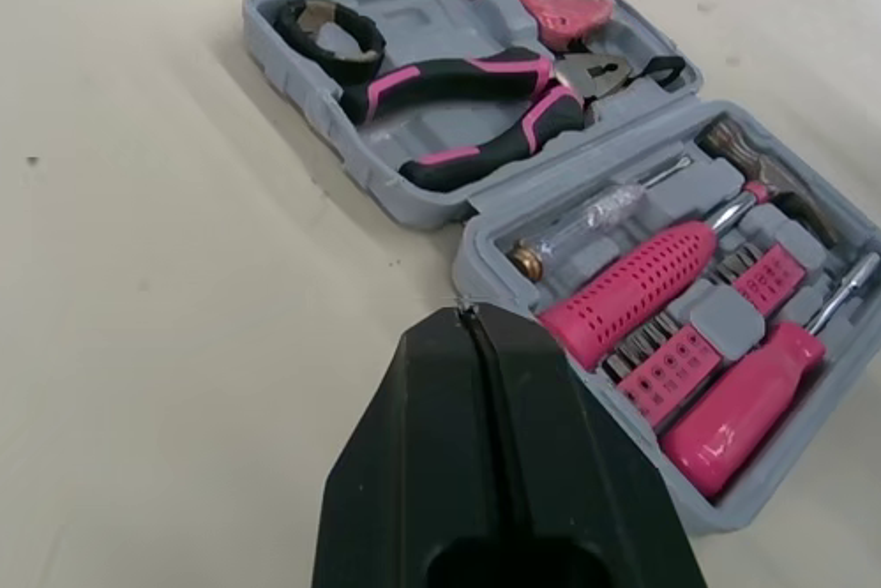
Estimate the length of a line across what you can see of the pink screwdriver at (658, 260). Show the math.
True span ≈ 2.0 cm
Opposite edges: (644, 244), (683, 290)
Apparent span = √((683 − 644)² + (290 − 244)²) = 60 px
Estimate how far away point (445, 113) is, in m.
0.262
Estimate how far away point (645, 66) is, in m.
0.331
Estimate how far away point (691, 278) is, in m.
0.238
